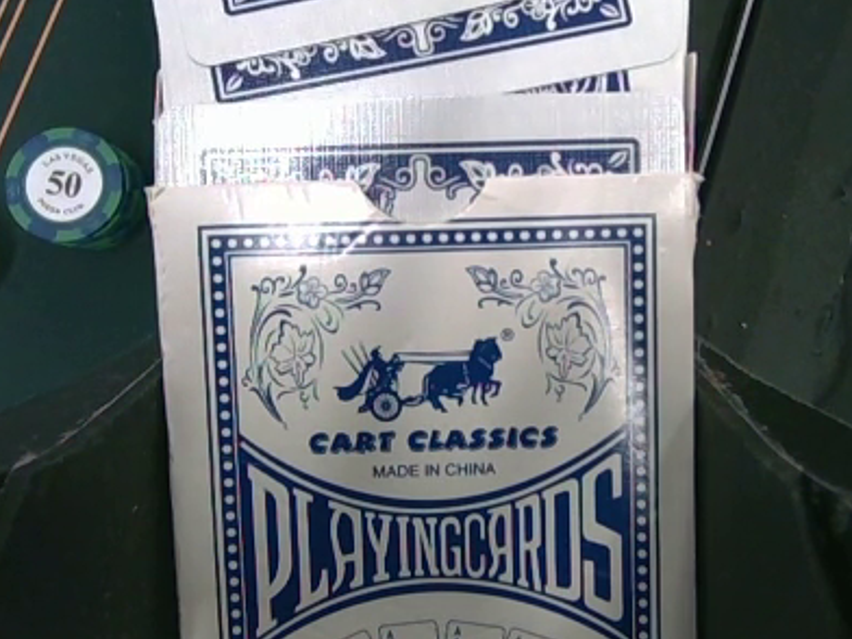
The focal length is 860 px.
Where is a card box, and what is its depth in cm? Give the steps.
Pixel: (433, 516)
Edge pixels: (171, 456), (691, 454)
Apparent size = sqrt((691 - 171)^2 + (456 - 454)^2) = 520 px
Actual size ≈ 6.2 cm
Distance = focal length * actual size / apparent size = 860 * 6.2 / 520 = 10.3 cm
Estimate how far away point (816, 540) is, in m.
0.033
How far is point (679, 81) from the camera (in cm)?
10.6
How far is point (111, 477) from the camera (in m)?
0.080
